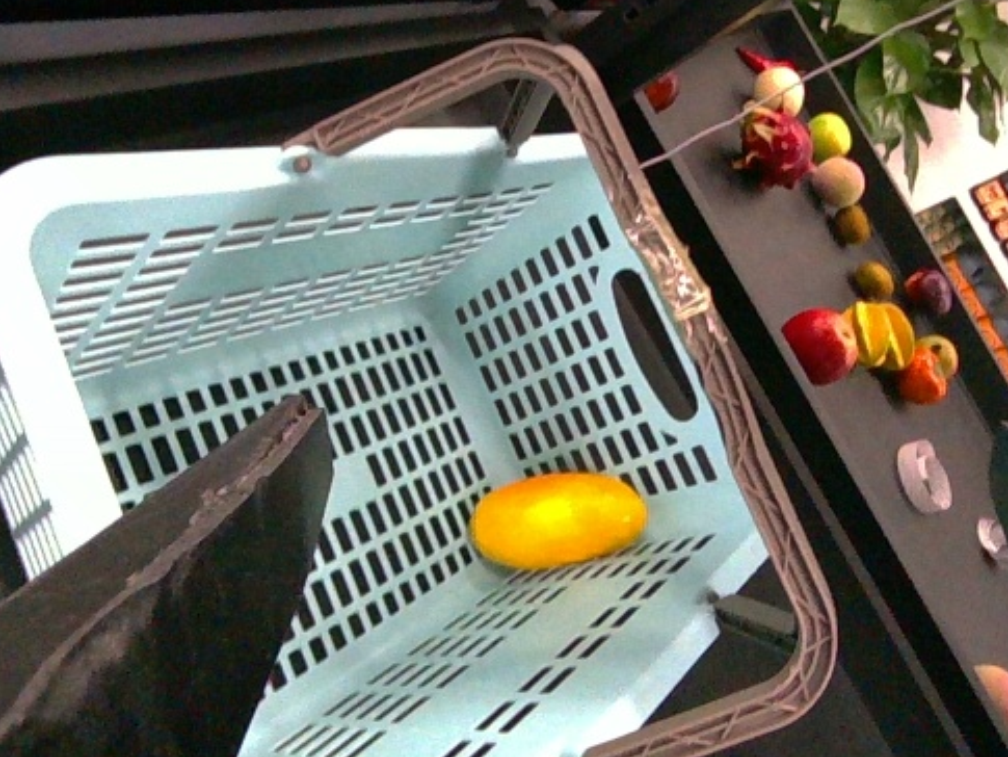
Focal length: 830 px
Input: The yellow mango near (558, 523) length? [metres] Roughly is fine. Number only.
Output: 0.12
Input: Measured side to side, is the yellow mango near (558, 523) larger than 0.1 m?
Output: no
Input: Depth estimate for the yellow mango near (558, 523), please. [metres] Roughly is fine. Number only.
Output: 0.56
